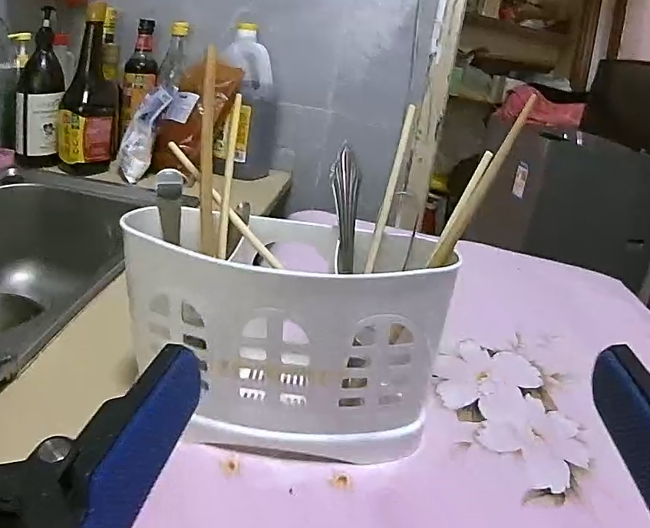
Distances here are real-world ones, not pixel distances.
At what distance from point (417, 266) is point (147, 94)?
24.00 inches

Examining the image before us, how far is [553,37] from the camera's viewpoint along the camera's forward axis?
177.1 cm

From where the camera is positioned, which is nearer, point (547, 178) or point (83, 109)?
point (83, 109)

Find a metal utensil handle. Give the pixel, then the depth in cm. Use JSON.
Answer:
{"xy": [345, 205], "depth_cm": 27.9}

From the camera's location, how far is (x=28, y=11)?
0.636m

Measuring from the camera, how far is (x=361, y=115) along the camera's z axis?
79.1cm

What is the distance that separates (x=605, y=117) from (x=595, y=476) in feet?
4.996

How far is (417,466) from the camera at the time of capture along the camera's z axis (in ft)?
0.880

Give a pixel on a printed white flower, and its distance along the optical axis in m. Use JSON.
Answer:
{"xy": [517, 413], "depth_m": 0.315}

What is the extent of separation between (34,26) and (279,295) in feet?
2.667

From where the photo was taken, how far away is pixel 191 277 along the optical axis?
0.735 feet

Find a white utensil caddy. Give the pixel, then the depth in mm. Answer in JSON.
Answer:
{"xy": [298, 358], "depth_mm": 237}

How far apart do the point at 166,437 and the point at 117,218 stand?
58.8 cm

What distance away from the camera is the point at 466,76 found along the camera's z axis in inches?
72.54

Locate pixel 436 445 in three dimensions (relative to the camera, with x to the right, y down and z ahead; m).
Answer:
(0.069, 0.120, 0.286)

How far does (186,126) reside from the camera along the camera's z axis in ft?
2.244

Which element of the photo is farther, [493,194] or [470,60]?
[470,60]

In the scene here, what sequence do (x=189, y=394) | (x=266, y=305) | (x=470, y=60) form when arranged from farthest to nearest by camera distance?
(x=470, y=60), (x=266, y=305), (x=189, y=394)

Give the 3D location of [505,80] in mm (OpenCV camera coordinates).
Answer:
(762, -780, 1801)

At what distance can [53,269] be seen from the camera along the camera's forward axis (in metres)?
0.642
